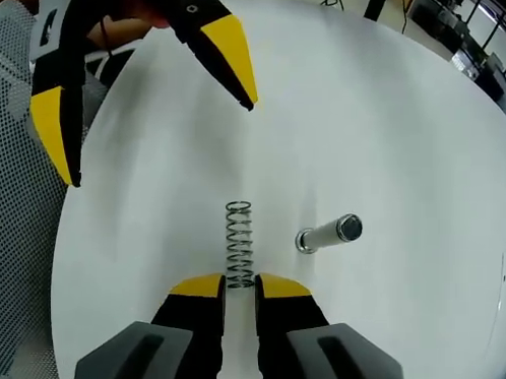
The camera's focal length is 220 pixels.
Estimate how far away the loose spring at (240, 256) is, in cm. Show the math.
True size ≈ 5.5 cm
Opposite edges: (240, 201), (240, 288)
Size in the image = 288 - 201 = 87 px
Distance = focal length * true size / size in the image = 220 * 5.5 / 87 = 13.9 cm
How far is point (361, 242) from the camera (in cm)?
12.8
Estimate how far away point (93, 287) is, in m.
0.118
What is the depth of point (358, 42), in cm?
22.5
